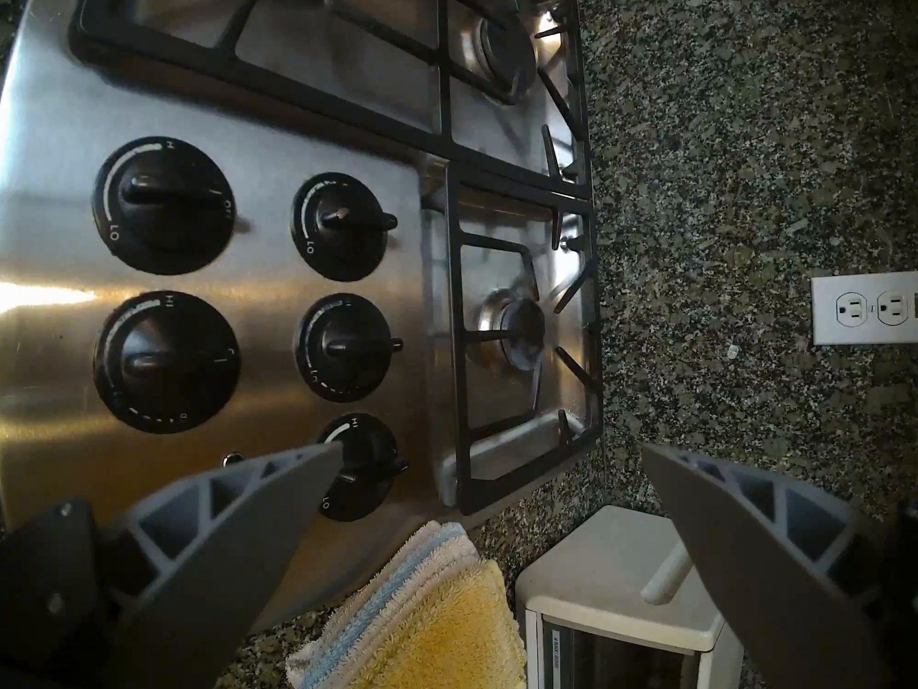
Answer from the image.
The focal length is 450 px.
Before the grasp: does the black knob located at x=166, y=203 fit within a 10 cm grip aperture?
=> Yes
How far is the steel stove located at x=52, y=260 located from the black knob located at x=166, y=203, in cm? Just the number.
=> 5.8
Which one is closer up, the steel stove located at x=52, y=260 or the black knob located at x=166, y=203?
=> steel stove
